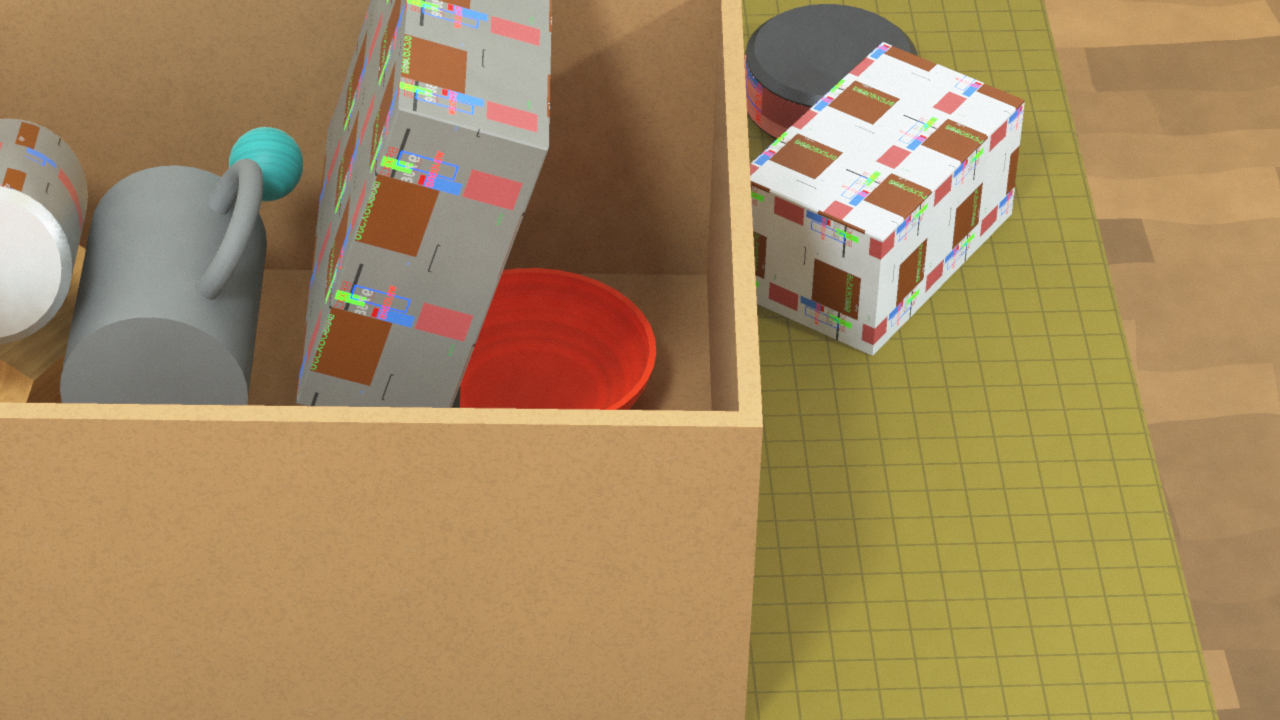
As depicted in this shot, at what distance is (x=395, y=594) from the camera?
144.1 cm

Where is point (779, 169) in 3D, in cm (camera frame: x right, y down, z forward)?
(6.4, -8.7, 166.7)

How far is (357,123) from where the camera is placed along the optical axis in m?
1.513

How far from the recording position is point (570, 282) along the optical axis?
5.448ft

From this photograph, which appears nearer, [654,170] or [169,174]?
[169,174]

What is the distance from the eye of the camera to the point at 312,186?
167.7 centimetres

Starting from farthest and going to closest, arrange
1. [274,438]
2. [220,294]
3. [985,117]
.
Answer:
1. [985,117]
2. [220,294]
3. [274,438]

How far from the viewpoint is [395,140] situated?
139.1 cm

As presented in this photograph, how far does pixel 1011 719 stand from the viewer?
1.507 meters

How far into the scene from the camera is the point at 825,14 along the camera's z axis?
5.968ft

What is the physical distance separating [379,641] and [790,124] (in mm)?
432

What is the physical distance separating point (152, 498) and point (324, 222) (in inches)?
7.17

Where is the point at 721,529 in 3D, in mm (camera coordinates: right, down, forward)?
(32, 66, 1420)

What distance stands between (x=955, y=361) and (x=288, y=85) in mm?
328

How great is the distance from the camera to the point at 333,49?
1.627 metres

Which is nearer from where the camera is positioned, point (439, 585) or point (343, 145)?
point (439, 585)

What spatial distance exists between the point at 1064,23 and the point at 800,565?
4.690 feet
